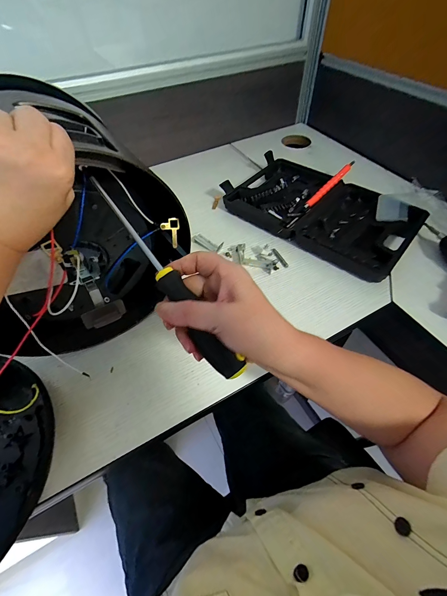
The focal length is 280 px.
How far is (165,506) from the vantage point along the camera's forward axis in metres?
0.470

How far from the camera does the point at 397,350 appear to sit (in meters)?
0.497

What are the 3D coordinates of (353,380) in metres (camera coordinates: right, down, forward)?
(0.122, 0.077, 0.260)

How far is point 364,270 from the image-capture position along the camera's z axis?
0.453 metres

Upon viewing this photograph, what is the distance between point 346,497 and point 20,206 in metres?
0.349

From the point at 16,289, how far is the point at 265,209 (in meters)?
0.431

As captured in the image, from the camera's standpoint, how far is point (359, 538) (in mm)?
208

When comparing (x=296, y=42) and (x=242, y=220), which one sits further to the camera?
(x=296, y=42)

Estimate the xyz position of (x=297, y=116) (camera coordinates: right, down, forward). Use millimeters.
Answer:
(217, -533, 814)

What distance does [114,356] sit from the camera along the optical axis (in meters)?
0.384

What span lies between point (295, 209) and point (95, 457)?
525 mm

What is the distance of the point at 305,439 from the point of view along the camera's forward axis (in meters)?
0.523

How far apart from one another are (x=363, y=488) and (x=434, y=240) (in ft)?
1.475

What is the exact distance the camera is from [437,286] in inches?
17.48

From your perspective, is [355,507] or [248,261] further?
[248,261]

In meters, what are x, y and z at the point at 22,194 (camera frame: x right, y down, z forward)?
(-0.135, -0.070, 0.185)

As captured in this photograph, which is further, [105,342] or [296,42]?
[296,42]

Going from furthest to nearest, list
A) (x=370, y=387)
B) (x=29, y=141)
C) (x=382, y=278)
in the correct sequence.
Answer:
(x=382, y=278) > (x=370, y=387) > (x=29, y=141)

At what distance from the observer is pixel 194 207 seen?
0.601 metres

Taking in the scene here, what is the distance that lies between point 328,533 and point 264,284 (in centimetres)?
30.8

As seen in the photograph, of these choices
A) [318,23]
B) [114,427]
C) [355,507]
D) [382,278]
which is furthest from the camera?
[318,23]

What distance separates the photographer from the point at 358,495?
241 millimetres

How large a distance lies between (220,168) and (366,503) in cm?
69.4
